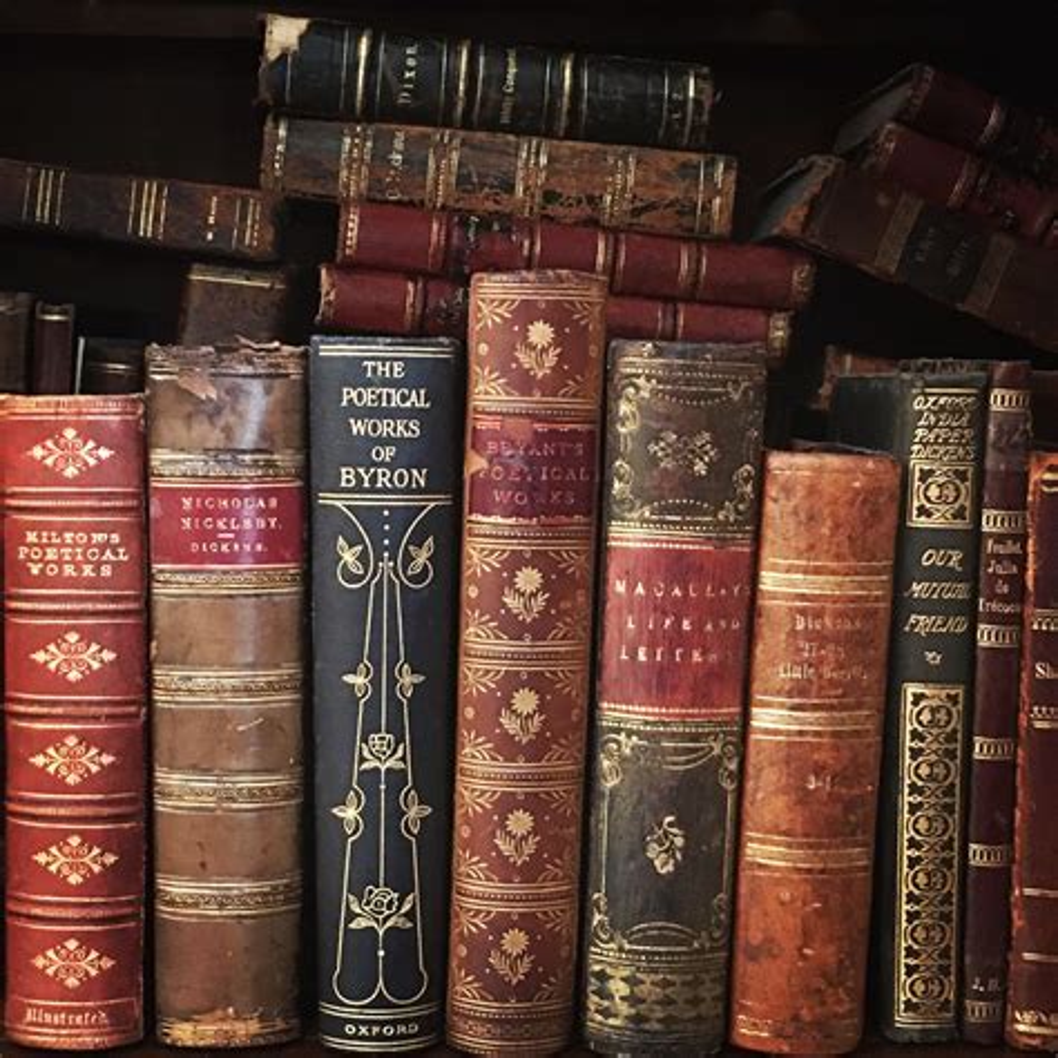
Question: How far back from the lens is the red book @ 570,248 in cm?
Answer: 103.1 centimetres

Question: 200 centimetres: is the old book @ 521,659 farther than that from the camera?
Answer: no

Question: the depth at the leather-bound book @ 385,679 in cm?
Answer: 87.7 centimetres

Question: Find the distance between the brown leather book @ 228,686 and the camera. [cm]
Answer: 87.7 centimetres

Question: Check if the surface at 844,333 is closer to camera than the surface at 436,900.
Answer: no

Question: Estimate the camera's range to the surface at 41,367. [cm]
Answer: 100.0 centimetres

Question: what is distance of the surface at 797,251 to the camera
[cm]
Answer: 104.2 centimetres

